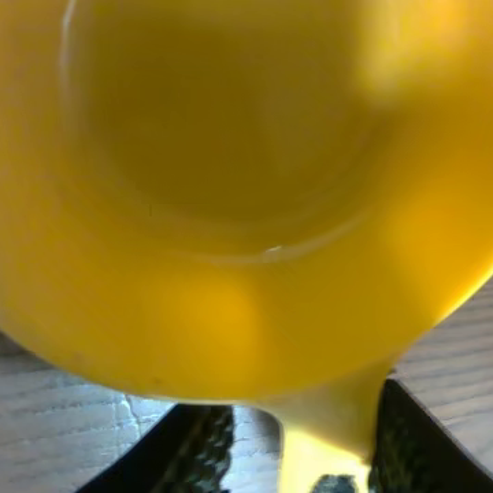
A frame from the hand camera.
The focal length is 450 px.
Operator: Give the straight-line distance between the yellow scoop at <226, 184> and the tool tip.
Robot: 0.051m
